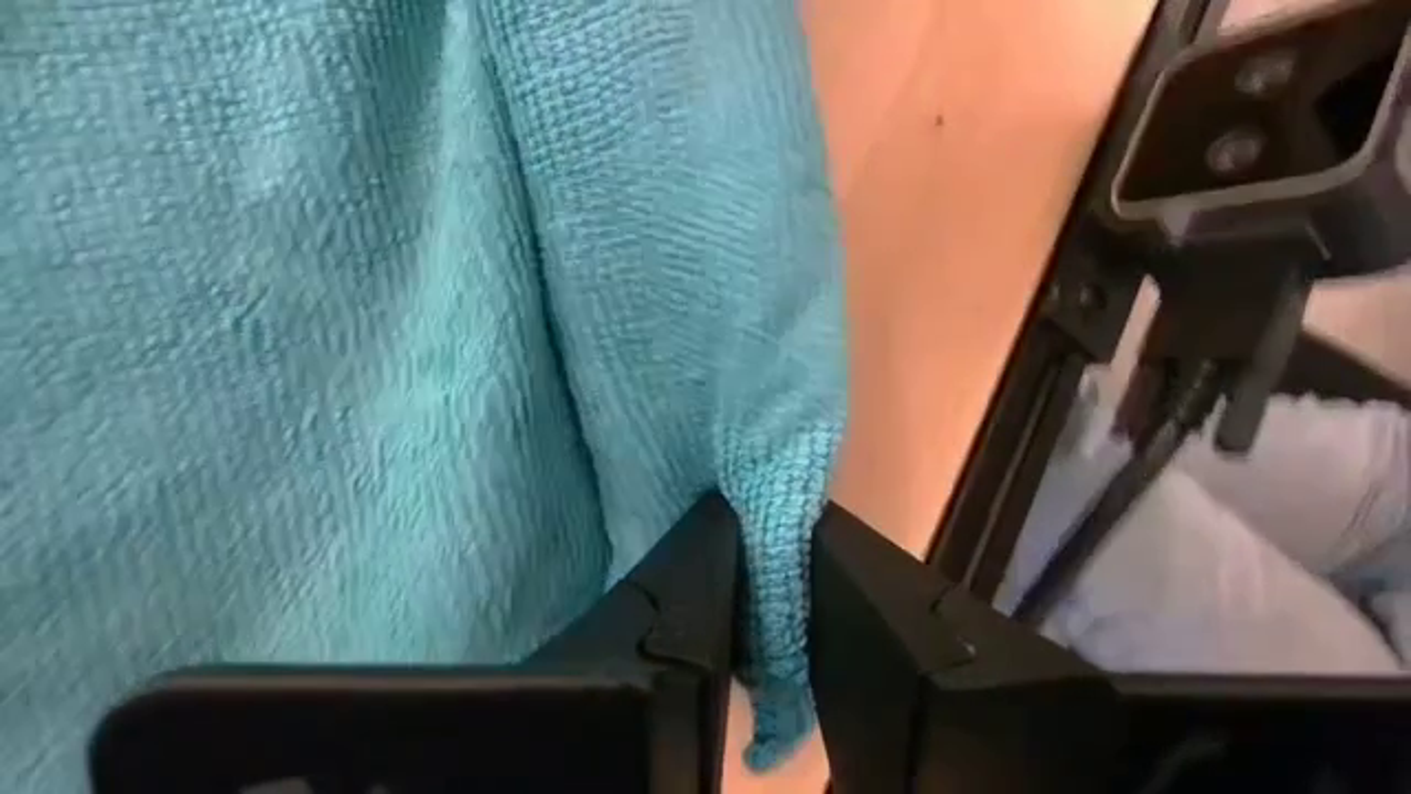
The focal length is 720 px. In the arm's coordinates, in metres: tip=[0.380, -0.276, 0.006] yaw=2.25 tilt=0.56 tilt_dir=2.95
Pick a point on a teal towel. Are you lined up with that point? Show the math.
Teal towel: at (777, 466)
Spot straight below the gripper: (729, 513)
Error right in the image ~ -0.007 m (measured parallel to the ground, though from here the point appears right of the landing spot)
Error up in the image ~ 0.010 m
Image right, in the arm's axes = (cos(yaw), sin(yaw)) = (cos(2.25), sin(2.25)) = (-0.628, 0.778)
Image up, in the arm's axes = (-sin(yaw), cos(yaw)) = (-0.778, -0.628)
Move = error right * image right + error up * image up = -0.007 * (-0.628, 0.778) + 0.010 * (-0.778, -0.628) = (-0.003, -0.012) m
Goal = tip + move = (0.380, -0.276) + (-0.003, -0.012) = (0.377, -0.288) m
Length of the move = sqrt((-0.003)**2 + (-0.012)**2) = 0.012 m
Lined up (within 0.02 m)? 0.012 < 0.02, so yes
